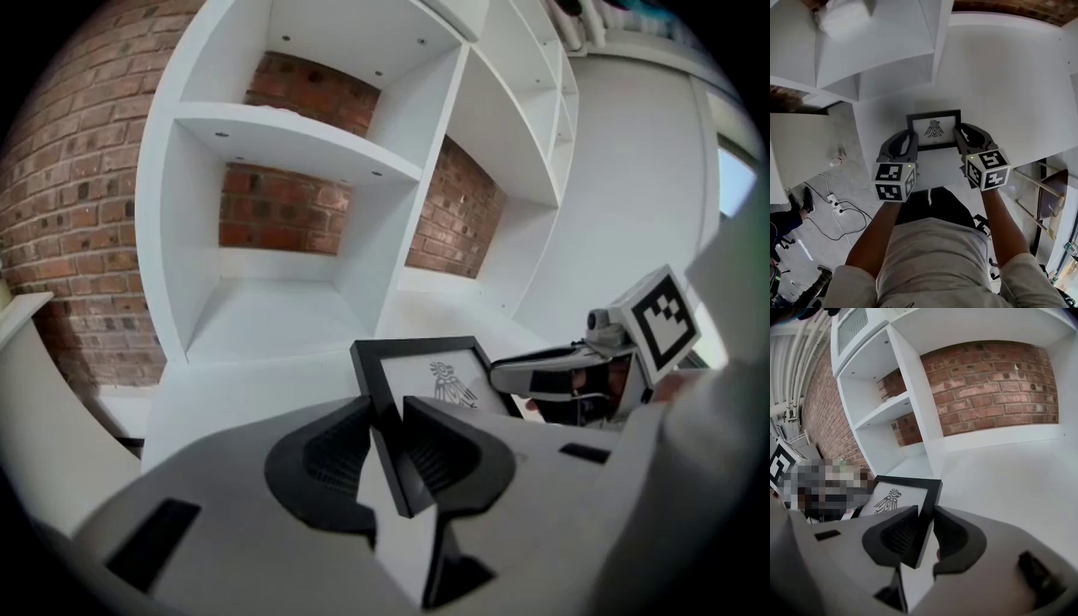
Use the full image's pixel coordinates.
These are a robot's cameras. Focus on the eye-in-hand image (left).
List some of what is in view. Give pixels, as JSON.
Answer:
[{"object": "shelves", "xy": [302, 132]}]

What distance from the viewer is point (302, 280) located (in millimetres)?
405

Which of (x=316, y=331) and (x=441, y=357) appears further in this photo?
(x=316, y=331)

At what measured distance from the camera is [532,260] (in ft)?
2.017

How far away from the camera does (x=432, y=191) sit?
561 millimetres

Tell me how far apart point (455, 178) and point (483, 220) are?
1.001ft

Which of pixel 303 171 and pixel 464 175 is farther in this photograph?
pixel 464 175

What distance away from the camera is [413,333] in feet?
1.184

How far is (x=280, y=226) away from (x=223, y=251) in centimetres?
15.0

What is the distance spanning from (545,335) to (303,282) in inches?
34.69

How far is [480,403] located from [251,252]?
17.75 inches

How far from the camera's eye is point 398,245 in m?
0.228

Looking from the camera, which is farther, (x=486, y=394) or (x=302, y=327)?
(x=302, y=327)

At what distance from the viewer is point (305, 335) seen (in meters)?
0.245

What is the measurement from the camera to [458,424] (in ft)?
0.230

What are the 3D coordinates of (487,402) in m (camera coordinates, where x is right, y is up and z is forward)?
(0.095, -0.087, 0.143)

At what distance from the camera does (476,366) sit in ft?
0.538

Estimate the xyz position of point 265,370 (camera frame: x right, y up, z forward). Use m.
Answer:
(-0.140, -0.072, 0.186)
